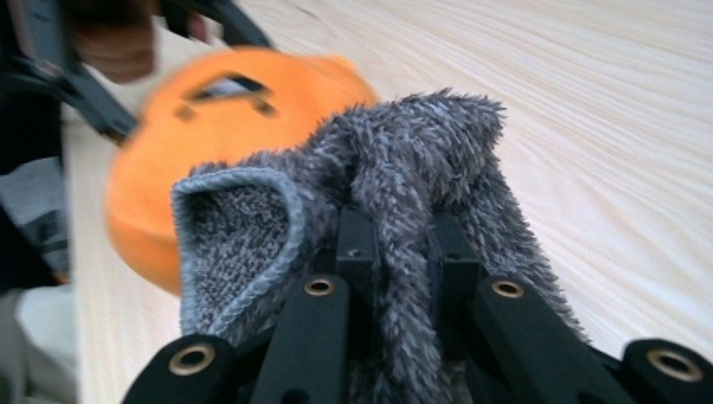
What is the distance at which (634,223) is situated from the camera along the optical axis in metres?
0.172

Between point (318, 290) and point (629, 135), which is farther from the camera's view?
point (629, 135)

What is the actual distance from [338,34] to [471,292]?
339 millimetres

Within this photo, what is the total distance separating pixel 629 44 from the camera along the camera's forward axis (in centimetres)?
26.7

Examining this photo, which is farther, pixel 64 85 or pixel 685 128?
pixel 685 128

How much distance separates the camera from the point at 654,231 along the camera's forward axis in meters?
0.168

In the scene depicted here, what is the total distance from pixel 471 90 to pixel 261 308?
0.754 ft

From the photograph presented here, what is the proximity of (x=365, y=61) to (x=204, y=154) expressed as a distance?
0.225 m

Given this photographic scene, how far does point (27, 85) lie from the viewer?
0.152 meters

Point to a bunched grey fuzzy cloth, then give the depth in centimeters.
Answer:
(396, 169), 8.8 centimeters

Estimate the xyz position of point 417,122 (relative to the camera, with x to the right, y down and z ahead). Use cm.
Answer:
(1.6, -2.1, 9.5)

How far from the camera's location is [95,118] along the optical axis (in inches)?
5.81

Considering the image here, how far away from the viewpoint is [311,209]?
8.8cm

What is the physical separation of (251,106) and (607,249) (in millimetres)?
167

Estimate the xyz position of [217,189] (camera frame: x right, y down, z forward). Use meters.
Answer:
(-0.035, -0.003, 0.093)

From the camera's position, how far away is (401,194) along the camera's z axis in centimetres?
8.5

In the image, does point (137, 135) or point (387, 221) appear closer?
point (387, 221)

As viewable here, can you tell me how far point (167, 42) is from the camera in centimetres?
41.4
